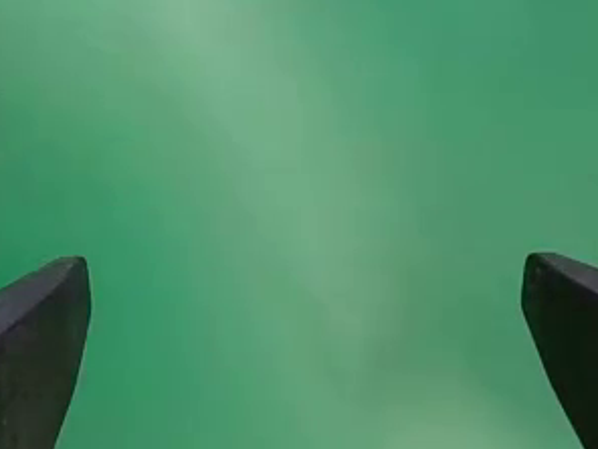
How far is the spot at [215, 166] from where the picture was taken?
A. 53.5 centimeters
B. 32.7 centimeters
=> B
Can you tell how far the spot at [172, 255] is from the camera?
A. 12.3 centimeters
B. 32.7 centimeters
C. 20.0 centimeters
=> B
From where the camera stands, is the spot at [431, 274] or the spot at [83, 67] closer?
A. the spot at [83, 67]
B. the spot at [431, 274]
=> B
